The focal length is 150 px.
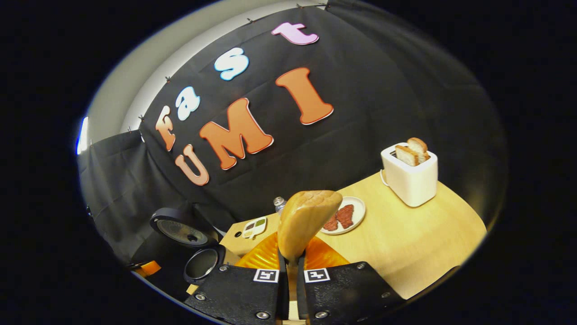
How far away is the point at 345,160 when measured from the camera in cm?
67.8

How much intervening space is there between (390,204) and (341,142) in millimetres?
387

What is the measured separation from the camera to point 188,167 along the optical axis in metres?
0.840

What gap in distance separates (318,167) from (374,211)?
0.368 meters

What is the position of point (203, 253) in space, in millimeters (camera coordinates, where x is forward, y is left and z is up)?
(381, 334, -389)

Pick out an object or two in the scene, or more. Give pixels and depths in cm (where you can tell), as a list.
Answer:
- worktop (405, 243)
- wooden spoon (304, 221): 8.2 cm

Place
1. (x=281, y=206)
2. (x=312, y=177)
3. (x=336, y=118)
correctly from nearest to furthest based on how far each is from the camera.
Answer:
(x=281, y=206), (x=336, y=118), (x=312, y=177)

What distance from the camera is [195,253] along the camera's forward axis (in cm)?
38.4

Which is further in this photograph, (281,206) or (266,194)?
(266,194)

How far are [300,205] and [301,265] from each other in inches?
2.04

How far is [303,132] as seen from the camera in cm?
65.8

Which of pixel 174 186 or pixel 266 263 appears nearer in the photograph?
pixel 266 263

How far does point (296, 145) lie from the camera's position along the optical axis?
2.250ft

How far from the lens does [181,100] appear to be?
2.136 ft

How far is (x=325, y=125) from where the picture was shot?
24.81 inches

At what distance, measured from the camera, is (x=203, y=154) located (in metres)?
0.777

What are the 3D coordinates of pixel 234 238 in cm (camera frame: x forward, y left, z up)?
(73.9, 34.3, -50.9)

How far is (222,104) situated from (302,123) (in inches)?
17.51
